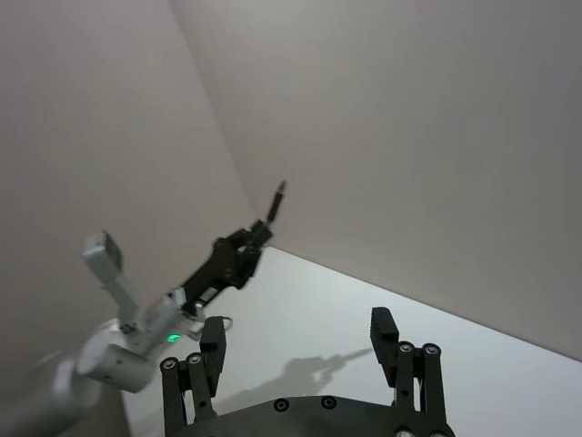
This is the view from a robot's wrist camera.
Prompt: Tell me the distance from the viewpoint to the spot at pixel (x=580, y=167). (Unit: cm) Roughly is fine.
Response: 34 cm from the camera.

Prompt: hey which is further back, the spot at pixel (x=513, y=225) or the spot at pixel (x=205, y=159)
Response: The spot at pixel (x=205, y=159) is deeper.

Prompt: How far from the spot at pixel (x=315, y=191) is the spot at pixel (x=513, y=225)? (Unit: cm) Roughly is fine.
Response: Around 39 cm.

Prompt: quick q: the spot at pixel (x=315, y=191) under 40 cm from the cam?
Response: No

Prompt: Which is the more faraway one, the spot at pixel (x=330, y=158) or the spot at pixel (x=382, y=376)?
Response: The spot at pixel (x=330, y=158), it's more distant.

